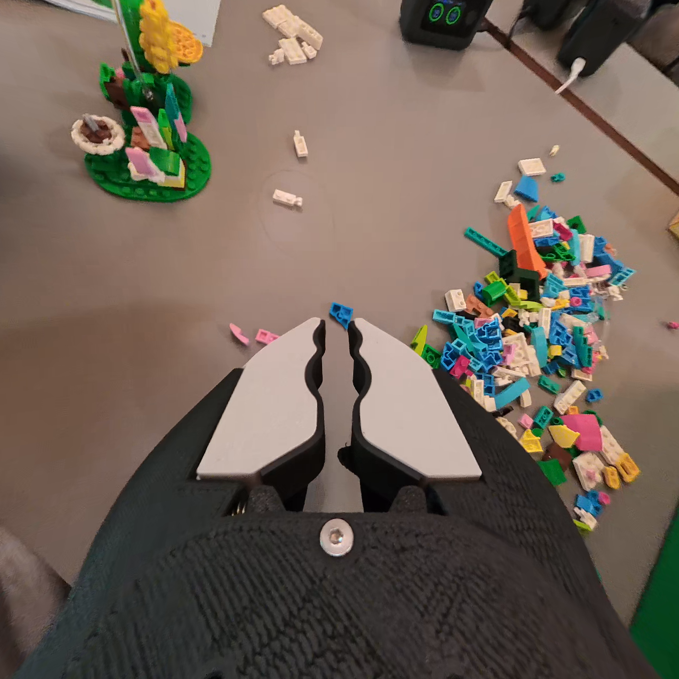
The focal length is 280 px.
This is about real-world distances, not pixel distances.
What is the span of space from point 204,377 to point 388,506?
0.14 m

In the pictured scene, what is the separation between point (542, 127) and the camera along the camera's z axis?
0.30m

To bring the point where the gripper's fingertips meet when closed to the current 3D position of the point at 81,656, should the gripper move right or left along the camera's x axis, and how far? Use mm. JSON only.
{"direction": "left", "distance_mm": 34}

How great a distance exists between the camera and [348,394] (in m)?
0.20

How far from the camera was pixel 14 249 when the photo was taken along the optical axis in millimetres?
176

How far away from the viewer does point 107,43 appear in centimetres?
22.2

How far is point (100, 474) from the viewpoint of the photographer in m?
0.16

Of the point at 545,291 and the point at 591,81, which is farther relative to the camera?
the point at 591,81

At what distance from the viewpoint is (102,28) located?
0.735ft

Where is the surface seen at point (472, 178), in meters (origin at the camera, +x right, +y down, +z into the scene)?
(0.124, -0.150, 0.264)

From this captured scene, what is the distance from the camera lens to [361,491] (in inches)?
7.17

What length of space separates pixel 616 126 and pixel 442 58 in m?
0.22

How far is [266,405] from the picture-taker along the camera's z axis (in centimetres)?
8.1

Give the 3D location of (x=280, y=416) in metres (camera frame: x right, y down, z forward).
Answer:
(-0.016, 0.021, 0.078)

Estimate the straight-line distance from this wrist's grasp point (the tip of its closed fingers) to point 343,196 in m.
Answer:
0.14

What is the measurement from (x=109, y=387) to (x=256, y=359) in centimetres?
12.9

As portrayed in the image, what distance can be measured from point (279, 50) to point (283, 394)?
310mm

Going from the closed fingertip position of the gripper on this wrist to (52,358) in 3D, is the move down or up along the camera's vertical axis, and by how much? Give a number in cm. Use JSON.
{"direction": "down", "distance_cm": 1.9}

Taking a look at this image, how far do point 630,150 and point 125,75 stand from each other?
491 mm

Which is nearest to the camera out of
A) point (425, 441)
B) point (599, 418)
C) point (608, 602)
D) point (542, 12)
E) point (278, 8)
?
point (608, 602)

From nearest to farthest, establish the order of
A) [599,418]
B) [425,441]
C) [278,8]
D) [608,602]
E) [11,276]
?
[608,602]
[425,441]
[11,276]
[599,418]
[278,8]

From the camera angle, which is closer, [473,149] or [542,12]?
[473,149]

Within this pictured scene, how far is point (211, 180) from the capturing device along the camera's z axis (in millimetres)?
212

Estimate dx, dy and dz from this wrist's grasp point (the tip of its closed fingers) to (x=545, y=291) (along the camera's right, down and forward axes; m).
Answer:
(0.169, -0.031, 0.089)

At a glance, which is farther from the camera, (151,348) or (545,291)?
(545,291)

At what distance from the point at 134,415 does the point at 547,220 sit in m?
0.34

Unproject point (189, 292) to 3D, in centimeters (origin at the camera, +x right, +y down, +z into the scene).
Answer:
(-10.0, -3.2, 19.1)
